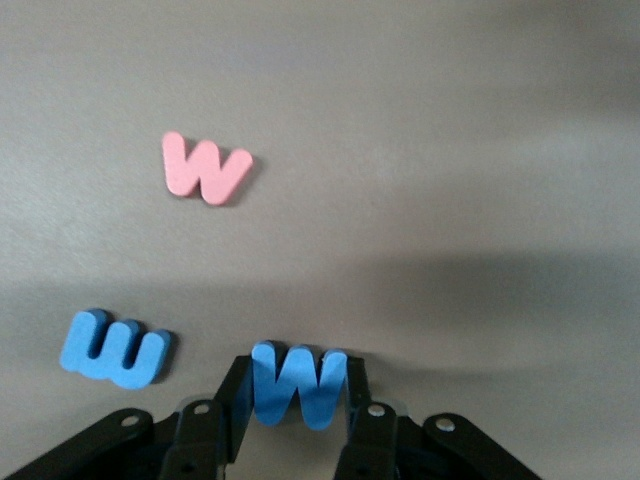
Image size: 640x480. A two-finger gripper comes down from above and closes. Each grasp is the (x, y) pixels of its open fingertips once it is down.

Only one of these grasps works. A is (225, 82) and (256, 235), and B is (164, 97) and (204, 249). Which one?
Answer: B

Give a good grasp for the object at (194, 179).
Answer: [[192, 226], [219, 119]]

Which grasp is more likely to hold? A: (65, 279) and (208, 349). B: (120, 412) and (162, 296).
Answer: B

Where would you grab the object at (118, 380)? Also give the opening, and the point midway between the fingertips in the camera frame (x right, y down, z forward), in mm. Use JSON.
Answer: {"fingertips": [[101, 402], [138, 293]], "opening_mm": 47, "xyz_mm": [-82, 42, 156]}

